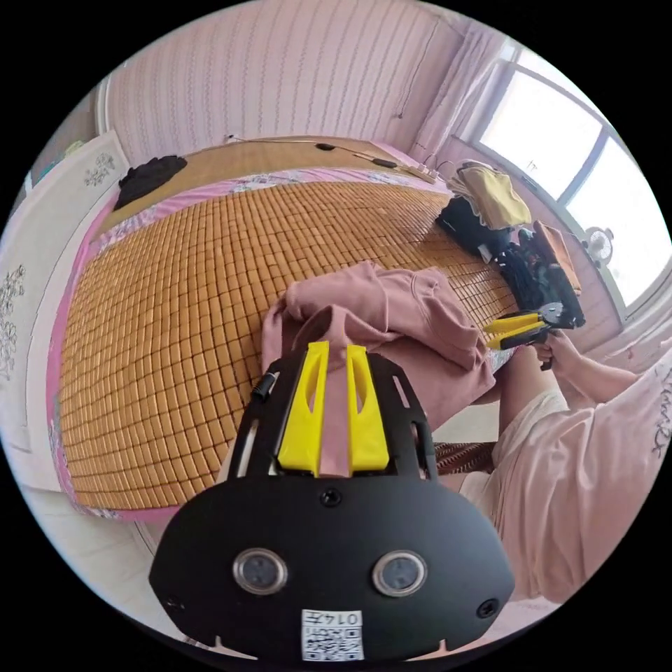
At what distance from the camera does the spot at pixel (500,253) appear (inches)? 25.6
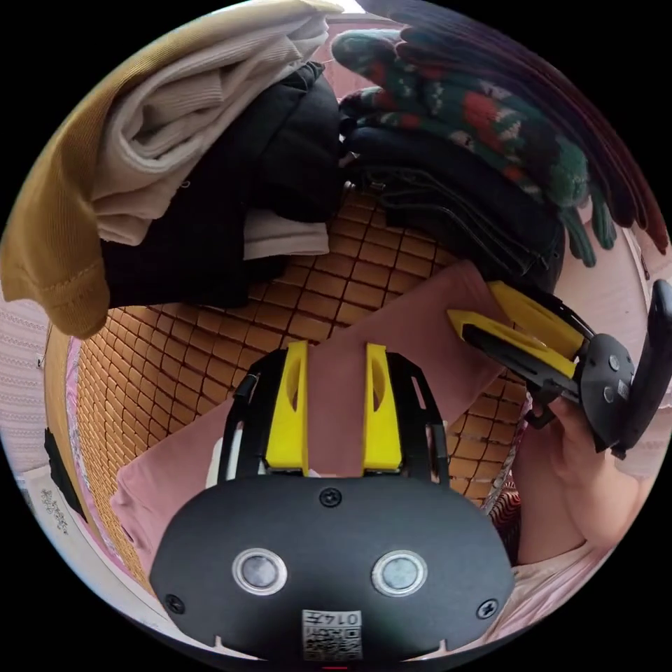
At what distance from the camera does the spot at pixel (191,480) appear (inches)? 6.7
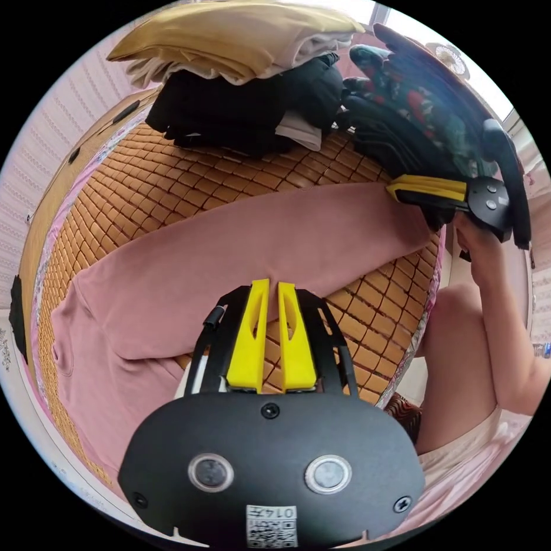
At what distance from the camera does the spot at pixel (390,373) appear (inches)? 7.0
